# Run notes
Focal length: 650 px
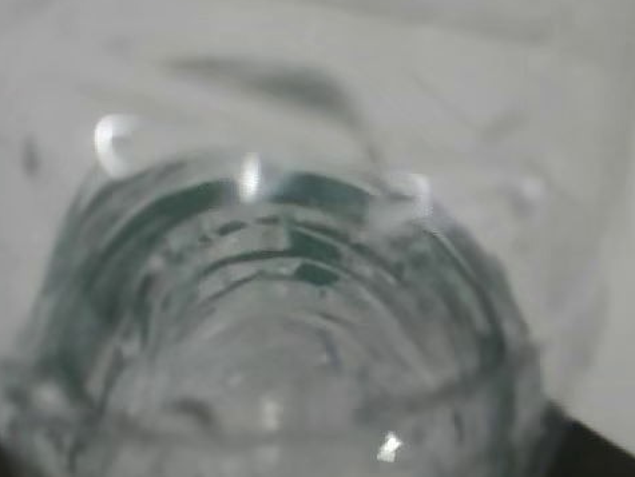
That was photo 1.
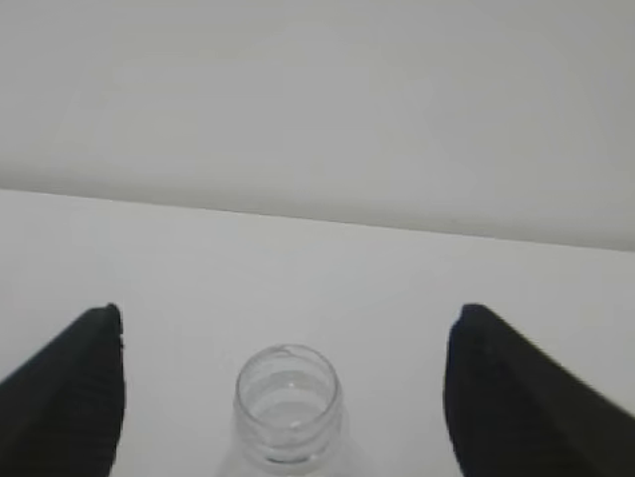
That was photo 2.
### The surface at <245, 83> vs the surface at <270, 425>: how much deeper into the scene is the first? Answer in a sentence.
From the camera, the surface at <245, 83> is more distant than the surface at <270, 425> by 25.8 cm.

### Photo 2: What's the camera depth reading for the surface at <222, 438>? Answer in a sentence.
From where the picture was taken, the surface at <222, 438> is about 36.4 cm away.

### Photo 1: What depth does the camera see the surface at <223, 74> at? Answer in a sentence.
The depth of the surface at <223, 74> is 30.6 cm.

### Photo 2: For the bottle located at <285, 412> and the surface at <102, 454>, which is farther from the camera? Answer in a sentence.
Between the bottle located at <285, 412> and the surface at <102, 454>, the more distant from the lens is the bottle located at <285, 412>.

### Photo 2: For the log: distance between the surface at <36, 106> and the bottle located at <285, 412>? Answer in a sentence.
The straight-line distance between the surface at <36, 106> and the bottle located at <285, 412> is 38.9 cm.

